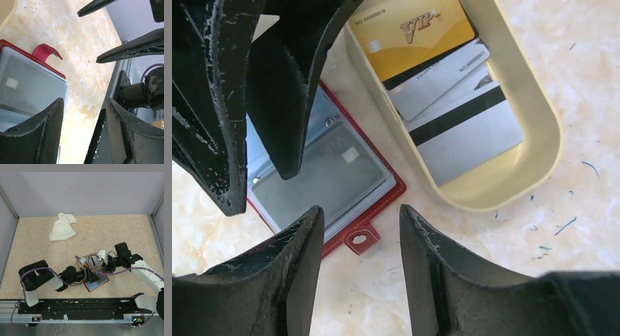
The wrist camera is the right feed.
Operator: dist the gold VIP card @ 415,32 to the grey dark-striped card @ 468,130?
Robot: Roughly 8.5 centimetres in a straight line.
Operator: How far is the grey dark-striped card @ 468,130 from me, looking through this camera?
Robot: Roughly 24.6 centimetres.
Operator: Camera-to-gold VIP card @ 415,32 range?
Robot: 23.2 centimetres or so.
